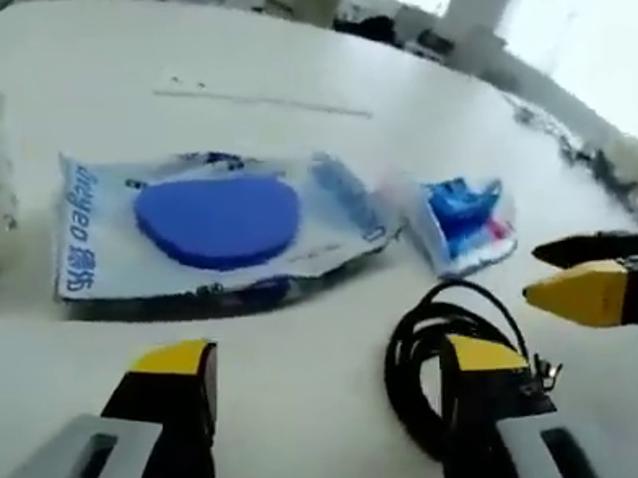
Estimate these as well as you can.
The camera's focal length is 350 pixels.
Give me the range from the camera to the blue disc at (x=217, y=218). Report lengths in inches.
About 8.1 inches from the camera.
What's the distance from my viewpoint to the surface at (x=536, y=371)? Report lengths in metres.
It's about 0.192 metres away.
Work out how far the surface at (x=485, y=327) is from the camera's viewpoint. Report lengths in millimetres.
209 millimetres from the camera.
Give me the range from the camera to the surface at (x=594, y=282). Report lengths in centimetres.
Estimated at 10.0 centimetres.
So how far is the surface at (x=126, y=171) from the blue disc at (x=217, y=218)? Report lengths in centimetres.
Straight line: 7.5 centimetres.
